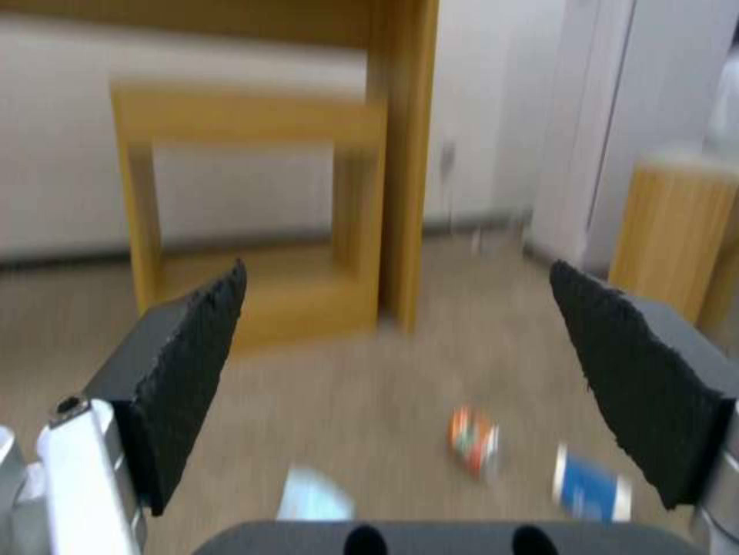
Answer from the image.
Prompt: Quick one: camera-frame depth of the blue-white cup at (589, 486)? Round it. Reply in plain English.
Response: The blue-white cup at (589, 486) appears at a camera distance of 0.62 m.

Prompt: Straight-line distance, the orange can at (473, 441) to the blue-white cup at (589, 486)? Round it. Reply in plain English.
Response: The distance of the orange can at (473, 441) from the blue-white cup at (589, 486) is about 0.19 m.

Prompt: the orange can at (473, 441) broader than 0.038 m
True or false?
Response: True.

